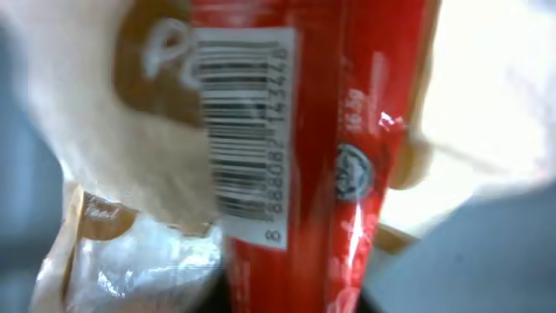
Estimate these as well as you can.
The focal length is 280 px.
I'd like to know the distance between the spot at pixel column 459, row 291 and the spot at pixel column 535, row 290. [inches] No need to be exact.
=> 1 inch.
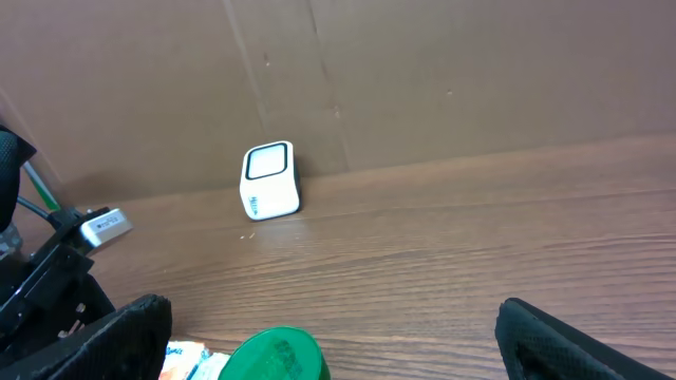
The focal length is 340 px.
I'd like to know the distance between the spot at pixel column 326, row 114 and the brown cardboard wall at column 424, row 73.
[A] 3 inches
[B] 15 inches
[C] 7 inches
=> C
